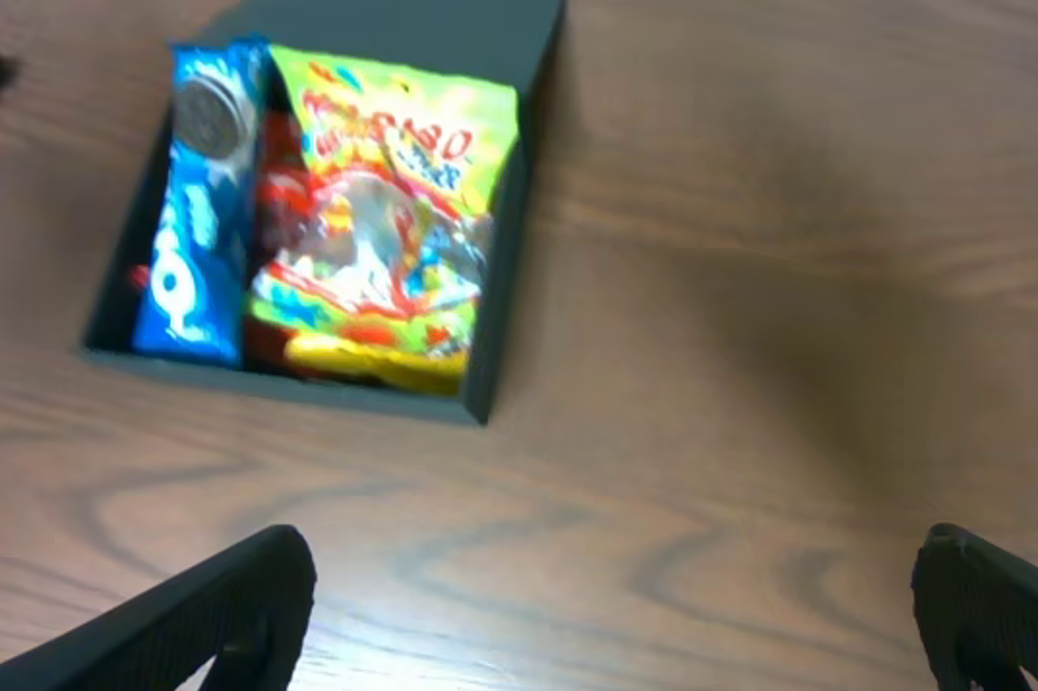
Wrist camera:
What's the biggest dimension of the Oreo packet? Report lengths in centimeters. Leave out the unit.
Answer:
16.5
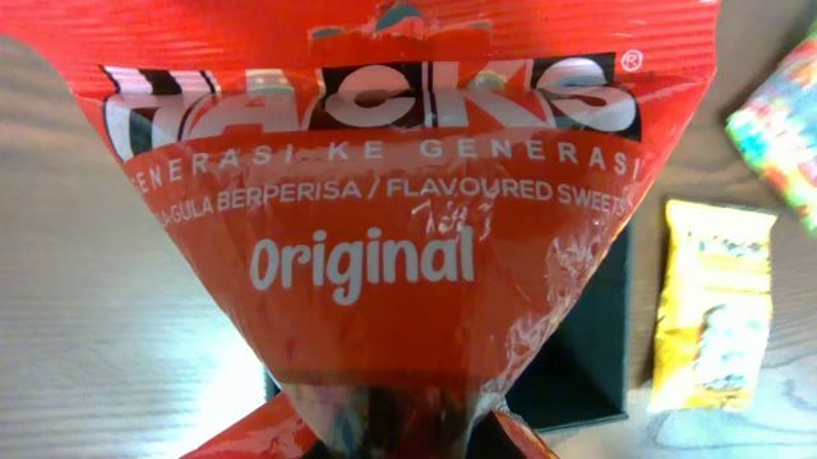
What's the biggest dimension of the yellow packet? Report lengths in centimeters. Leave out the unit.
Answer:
16.1
